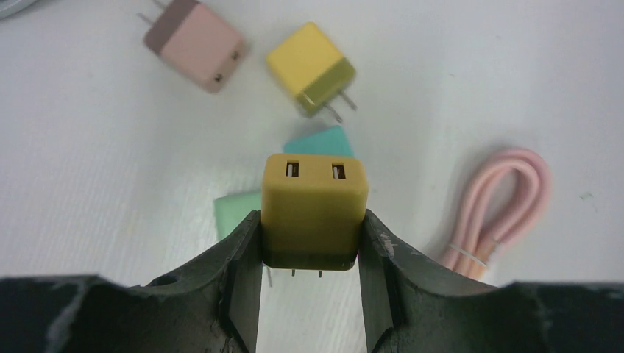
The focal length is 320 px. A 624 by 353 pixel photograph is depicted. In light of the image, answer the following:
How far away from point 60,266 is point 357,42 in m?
0.25

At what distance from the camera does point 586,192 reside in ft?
0.79

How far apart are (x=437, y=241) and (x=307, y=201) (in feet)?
0.49

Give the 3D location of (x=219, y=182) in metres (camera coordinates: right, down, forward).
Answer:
(-0.065, 0.003, 0.213)

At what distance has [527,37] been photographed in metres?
0.24

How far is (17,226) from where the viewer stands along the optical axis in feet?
0.66

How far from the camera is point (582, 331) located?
3.1 centimetres

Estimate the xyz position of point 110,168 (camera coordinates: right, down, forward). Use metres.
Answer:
(-0.135, -0.006, 0.206)

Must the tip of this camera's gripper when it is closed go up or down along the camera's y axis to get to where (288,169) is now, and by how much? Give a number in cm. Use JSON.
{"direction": "up", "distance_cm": 2.2}

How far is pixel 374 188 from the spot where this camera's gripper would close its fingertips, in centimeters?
8.7

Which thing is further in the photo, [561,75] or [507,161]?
[561,75]

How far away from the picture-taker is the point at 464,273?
8.38 inches

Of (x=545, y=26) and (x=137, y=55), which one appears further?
(x=545, y=26)

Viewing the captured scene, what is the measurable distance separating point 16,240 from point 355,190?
22.4 cm

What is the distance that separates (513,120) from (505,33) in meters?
0.07

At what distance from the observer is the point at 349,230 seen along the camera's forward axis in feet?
0.40

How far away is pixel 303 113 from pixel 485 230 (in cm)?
15.3

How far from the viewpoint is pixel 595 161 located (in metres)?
0.24

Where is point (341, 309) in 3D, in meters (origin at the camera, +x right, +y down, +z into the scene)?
(0.017, 0.092, 0.221)

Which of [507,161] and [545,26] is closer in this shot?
[507,161]

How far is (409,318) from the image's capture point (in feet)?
0.21

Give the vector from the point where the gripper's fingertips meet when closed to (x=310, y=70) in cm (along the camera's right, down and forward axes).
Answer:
(-0.2, -8.4, 4.5)

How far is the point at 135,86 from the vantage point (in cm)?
20.8

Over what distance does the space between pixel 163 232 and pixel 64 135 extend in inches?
3.49

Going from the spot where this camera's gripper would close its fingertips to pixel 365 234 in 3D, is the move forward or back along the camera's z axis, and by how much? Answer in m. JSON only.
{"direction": "back", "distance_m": 0.032}
